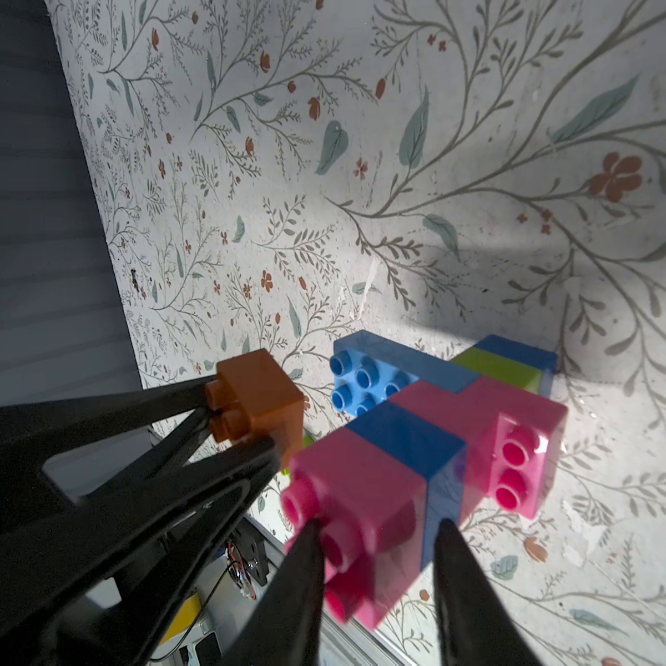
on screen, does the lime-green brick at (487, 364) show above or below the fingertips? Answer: above
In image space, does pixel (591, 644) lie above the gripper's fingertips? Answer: no
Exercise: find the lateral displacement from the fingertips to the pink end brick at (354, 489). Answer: left 0.8 cm
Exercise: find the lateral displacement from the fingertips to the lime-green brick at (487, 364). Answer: right 4.0 cm
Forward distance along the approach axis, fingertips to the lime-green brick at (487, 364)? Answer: about 6.7 cm
